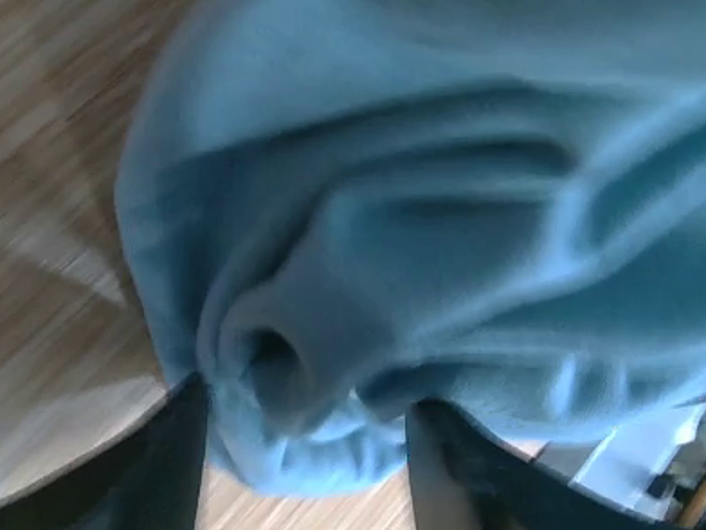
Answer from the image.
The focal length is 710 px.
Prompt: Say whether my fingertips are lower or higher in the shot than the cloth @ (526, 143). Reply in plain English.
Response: In the shot, the fingertips appear lower than the cloth @ (526, 143).

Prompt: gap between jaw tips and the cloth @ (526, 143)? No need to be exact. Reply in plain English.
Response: My estimate: 65 millimeters.

